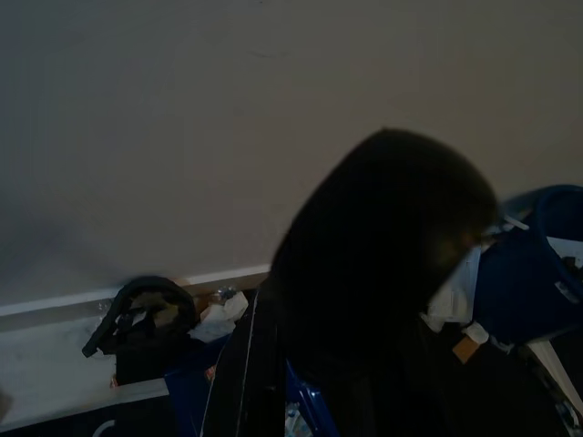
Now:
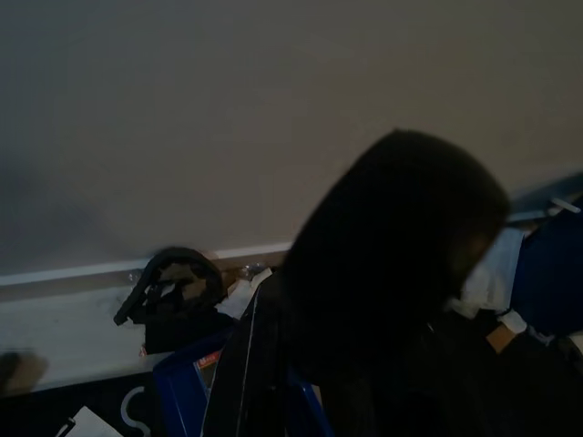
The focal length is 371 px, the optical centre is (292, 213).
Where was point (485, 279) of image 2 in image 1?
[449, 294]
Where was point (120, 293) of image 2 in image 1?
[89, 324]
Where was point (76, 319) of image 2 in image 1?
[42, 352]
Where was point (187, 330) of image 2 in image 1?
[159, 358]
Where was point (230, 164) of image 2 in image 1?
[197, 197]
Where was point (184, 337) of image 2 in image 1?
[156, 365]
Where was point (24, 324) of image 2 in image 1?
out of view
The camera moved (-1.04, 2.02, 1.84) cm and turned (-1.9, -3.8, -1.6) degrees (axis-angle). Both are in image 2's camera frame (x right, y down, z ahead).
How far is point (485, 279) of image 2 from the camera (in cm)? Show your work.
In image 1: (449, 294)
Lens distortion: small
With the camera's turn undone = (449, 294) rotated by (1.9, 3.8, 1.6) degrees = (475, 288)
Disparity in x = 475 − 485 = -10 px
Pixels from centre = 475 − 292 = 183 px
Depth = (focal length × move right − pixels from centre × move ahead) / disparity = (371 × (-1.04) − 183 × 1.84) / (-10) = (-385.84 − 336.72) / (-10) = -722.56 / (-10) = 72.3 cm
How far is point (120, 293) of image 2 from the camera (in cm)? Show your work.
In image 1: (89, 324)
Lens distortion: small
With the camera's turn undone = (89, 324) rotated by (1.9, 3.8, 1.6) degrees = (119, 302)
Disparity in y = 302 − 293 = 9 px, too small to triangulate
Depth by eye ≈ 64.0 cm
